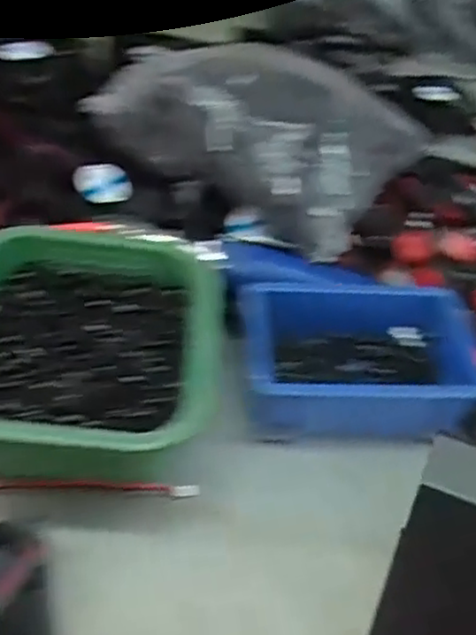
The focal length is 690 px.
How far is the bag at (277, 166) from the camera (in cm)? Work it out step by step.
Endpoints: (81, 100), (348, 250)
Actual span ≈ 24.4 cm
Span in the image = √((348 - 81)² + (250 - 100)²) = 306 px
Depth = focal length · actual span / span in the image = 690 · 24.4 / 306 = 55.0 cm
